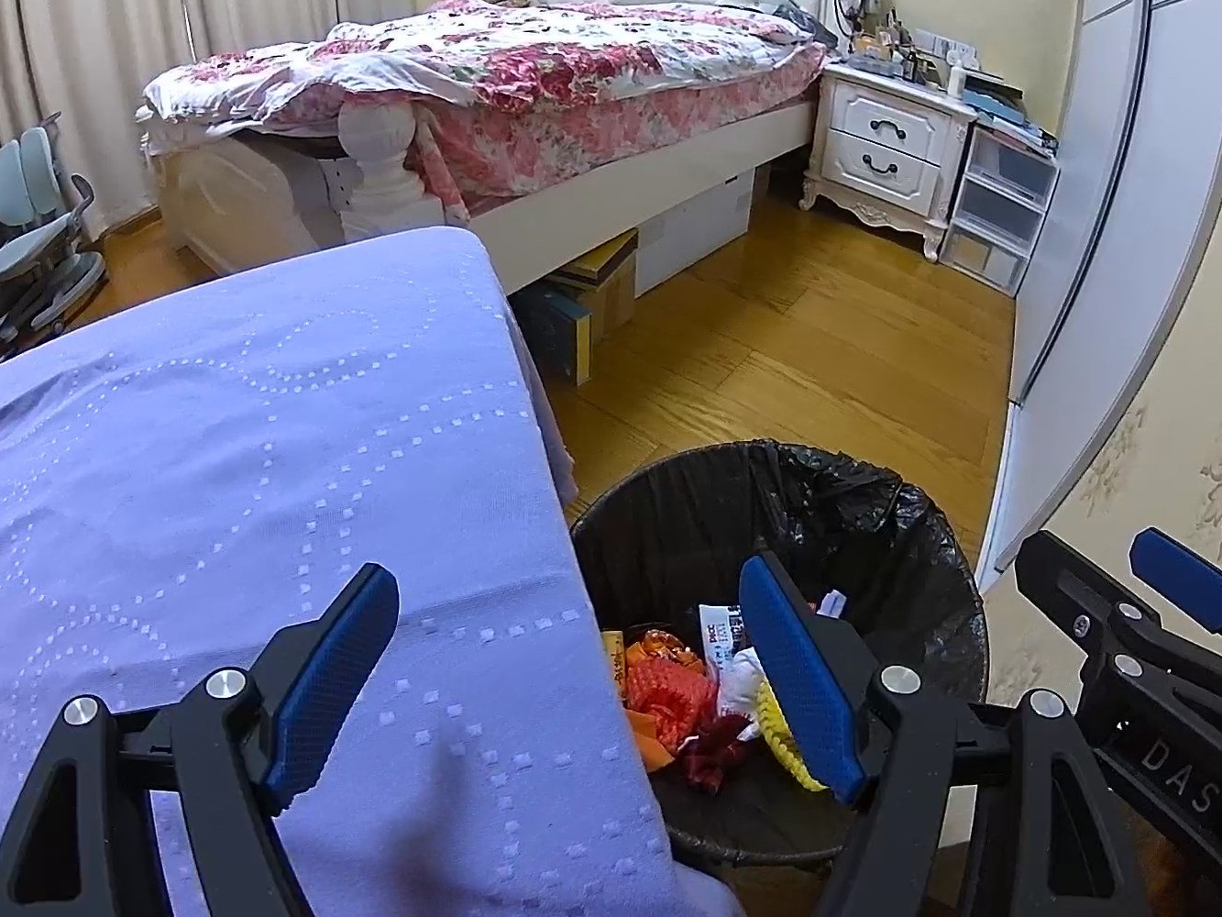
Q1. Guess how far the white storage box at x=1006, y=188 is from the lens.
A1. 126.5 cm or so.

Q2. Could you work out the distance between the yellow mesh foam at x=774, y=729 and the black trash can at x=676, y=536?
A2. Roughly 14.6 cm in a straight line.

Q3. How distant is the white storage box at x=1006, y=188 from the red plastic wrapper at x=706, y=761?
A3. It comes to 191.7 cm.

